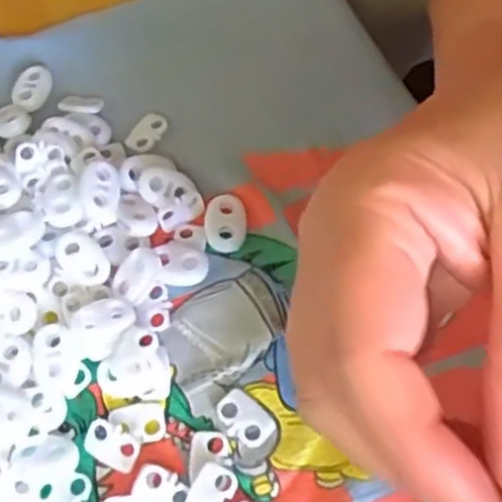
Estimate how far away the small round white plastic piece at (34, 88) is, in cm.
31.1
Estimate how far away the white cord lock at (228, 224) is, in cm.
26.9
